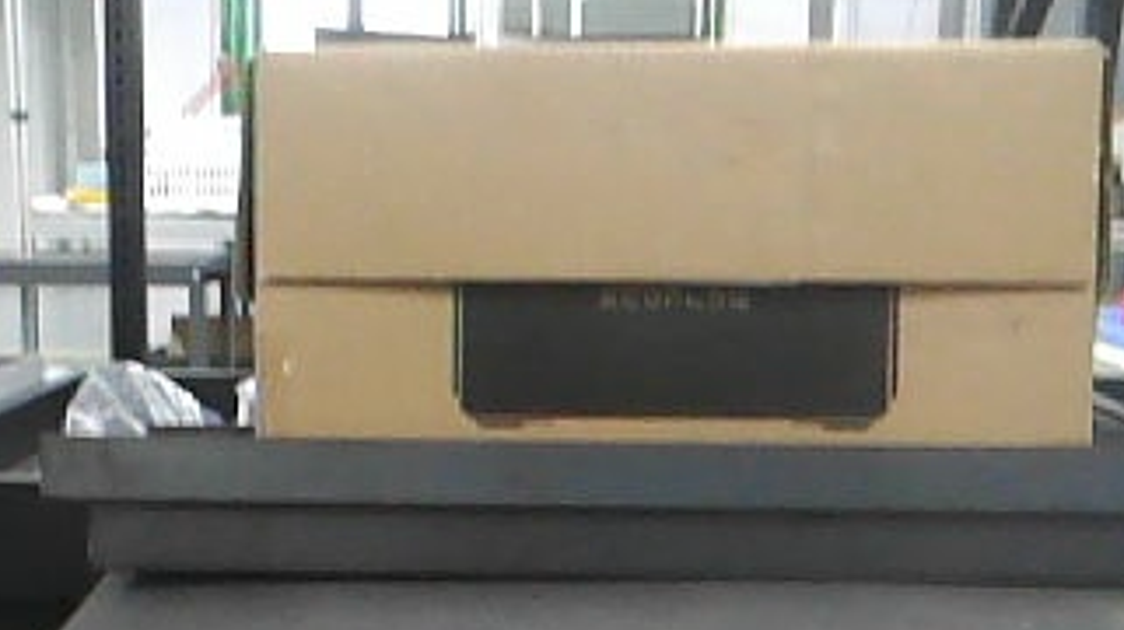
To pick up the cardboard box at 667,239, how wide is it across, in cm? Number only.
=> 21.4
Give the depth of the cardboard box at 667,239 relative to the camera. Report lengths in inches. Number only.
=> 37.0
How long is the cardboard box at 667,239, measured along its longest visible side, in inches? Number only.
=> 18.1
